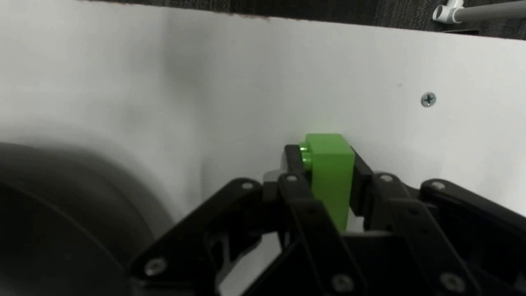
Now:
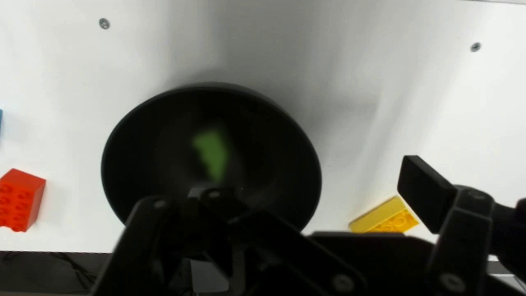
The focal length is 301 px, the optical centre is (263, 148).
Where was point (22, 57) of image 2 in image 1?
out of view
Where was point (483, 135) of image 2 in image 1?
hidden
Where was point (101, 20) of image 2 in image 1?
out of view
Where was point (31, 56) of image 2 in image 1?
out of view
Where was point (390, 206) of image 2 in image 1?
out of view
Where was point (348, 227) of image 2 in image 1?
out of view
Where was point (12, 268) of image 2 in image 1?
out of view
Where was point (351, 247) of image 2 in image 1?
on the gripper
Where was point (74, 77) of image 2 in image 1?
out of view
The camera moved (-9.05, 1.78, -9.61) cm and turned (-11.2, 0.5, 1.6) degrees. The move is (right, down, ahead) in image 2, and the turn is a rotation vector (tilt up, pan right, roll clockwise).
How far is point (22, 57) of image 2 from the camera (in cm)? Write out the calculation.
In image 1: out of view, so can't triangulate
Estimated depth ~ 25.1 cm
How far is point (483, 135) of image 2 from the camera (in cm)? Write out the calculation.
In image 1: hidden, so can't triangulate
Estimated depth ~ 29.3 cm
